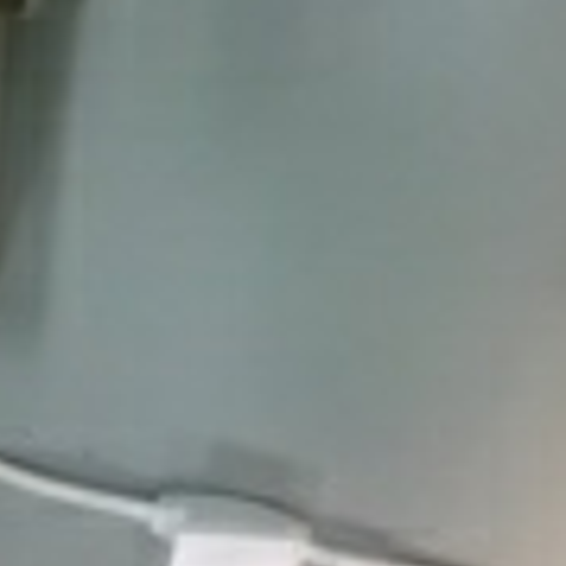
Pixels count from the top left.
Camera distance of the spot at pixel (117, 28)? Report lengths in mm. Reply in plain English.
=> The range from the camera to the spot at pixel (117, 28) is 288 millimetres.
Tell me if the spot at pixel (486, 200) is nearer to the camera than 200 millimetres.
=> no
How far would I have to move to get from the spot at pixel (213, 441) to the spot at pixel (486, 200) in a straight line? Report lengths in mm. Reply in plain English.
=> The segment joining the spot at pixel (213, 441) and the spot at pixel (486, 200) has a length of 133 millimetres.
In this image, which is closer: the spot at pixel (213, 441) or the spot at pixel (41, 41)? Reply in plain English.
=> Depth-wise, of the spot at pixel (213, 441) and the spot at pixel (41, 41), the nearer is the spot at pixel (41, 41).
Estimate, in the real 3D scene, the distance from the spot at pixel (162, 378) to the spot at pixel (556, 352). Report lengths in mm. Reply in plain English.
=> The distance separating the spot at pixel (162, 378) and the spot at pixel (556, 352) is roughly 136 millimetres.
